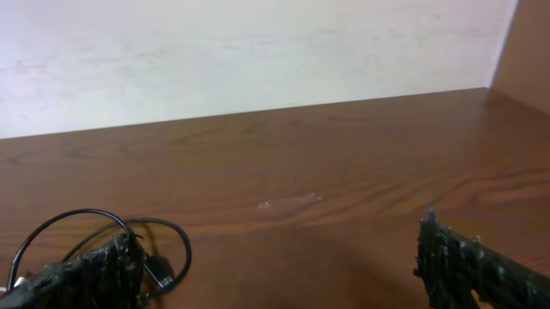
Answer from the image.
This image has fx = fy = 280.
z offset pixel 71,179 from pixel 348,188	6.6 centimetres
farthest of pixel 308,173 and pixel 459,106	pixel 459,106
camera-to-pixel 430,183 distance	36.9 centimetres
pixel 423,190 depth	35.9 centimetres
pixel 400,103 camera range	59.9 centimetres
